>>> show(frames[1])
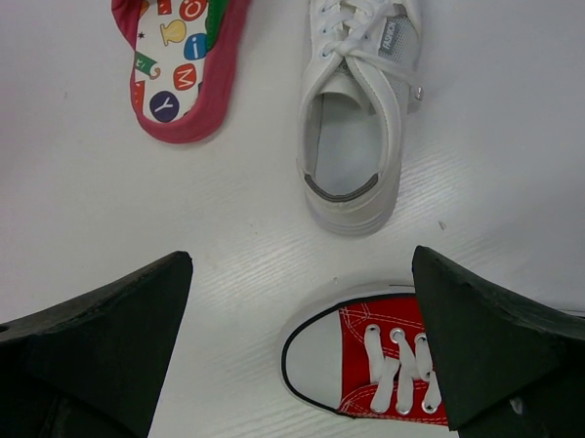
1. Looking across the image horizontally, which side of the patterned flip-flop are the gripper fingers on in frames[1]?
right
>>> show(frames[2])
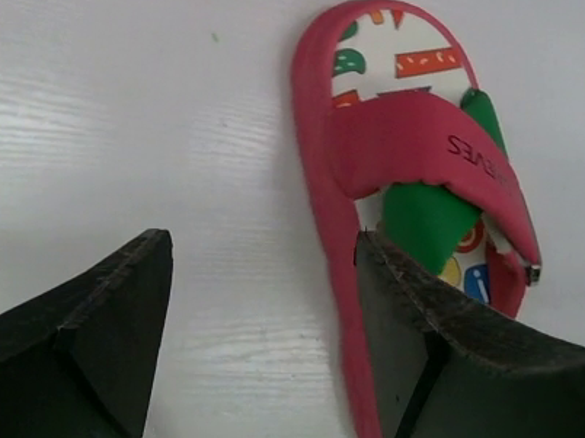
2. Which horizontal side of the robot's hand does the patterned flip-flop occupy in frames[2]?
right
